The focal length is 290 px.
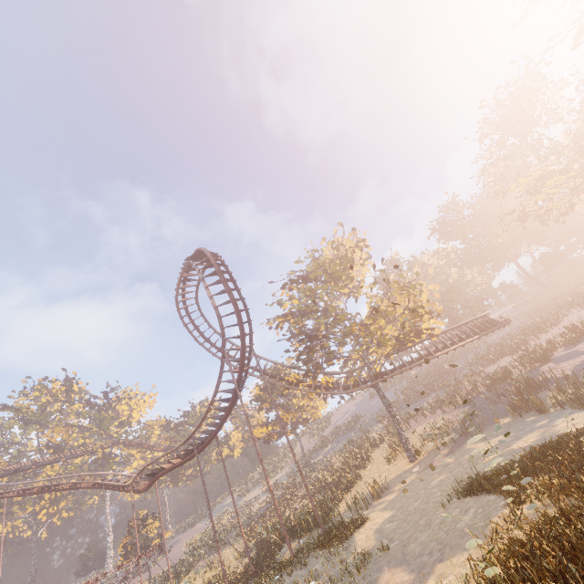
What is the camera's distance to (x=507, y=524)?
7.73 meters

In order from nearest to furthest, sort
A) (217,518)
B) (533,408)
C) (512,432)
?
(512,432), (533,408), (217,518)

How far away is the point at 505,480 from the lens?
9422 millimetres

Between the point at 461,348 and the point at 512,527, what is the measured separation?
5965 cm

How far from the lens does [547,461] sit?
953 cm

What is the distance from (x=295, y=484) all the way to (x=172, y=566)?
17.8 meters

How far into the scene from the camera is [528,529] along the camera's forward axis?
697 cm

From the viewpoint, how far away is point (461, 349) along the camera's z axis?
194ft

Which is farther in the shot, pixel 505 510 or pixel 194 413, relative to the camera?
pixel 194 413

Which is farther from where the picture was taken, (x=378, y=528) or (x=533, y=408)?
(x=533, y=408)

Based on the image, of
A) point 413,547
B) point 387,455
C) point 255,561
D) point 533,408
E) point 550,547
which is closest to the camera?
point 550,547

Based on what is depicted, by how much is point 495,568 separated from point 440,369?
52.6m

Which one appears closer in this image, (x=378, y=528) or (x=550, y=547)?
(x=550, y=547)

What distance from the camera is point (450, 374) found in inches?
1705

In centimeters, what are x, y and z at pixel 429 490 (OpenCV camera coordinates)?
(690, 998, 1468)

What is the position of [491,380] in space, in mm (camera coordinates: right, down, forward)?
(18617, 8307, 27266)

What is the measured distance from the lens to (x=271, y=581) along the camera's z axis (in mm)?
13930

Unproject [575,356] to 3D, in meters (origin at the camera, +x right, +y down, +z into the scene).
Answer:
(21.74, 4.94, 22.41)

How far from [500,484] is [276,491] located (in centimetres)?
4213

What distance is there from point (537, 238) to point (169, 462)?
279ft

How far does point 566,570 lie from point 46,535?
9762 cm

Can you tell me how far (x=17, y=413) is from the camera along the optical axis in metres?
59.4

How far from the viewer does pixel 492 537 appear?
7367 millimetres
